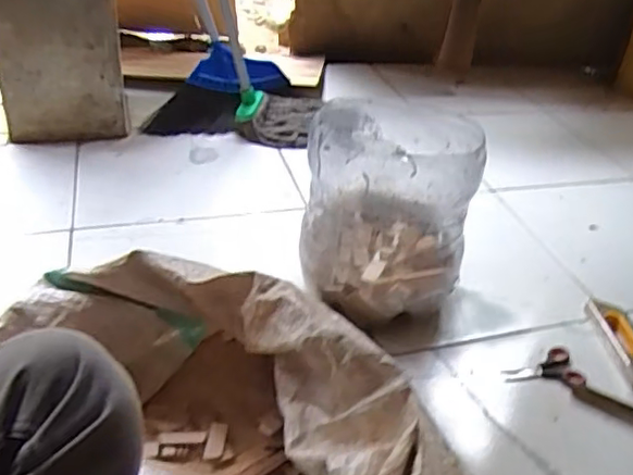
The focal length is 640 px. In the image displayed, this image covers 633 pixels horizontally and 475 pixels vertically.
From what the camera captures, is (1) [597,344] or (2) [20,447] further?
(1) [597,344]

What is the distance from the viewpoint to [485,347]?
91.4cm

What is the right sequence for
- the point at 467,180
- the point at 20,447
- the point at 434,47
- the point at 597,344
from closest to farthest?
the point at 20,447, the point at 467,180, the point at 597,344, the point at 434,47

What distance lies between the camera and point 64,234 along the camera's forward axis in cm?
108.2

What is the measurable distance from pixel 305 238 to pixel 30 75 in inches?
25.96

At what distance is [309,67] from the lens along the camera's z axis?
5.688 feet

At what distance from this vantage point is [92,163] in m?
1.278

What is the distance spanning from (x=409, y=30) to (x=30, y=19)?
1.022 metres

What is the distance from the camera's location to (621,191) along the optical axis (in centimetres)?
128.3

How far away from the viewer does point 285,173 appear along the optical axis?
1318 millimetres

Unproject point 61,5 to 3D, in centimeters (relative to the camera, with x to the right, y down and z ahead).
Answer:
(-45.5, -41.9, 118.8)

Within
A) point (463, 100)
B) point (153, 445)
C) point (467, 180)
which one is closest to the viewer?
point (153, 445)

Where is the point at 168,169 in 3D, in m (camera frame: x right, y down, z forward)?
(-0.290, -0.138, 1.303)

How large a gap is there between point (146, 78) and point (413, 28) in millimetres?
767

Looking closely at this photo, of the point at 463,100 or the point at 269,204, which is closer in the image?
the point at 269,204

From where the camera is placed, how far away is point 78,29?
4.005 feet

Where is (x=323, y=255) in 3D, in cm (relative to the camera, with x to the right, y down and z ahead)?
(1.2, 2.6, 92.3)

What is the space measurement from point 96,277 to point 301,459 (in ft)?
1.016

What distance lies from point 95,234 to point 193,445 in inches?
18.95

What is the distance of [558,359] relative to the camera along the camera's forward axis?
0.885 m

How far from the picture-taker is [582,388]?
0.843 m

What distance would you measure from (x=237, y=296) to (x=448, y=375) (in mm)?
325

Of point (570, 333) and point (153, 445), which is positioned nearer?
point (153, 445)
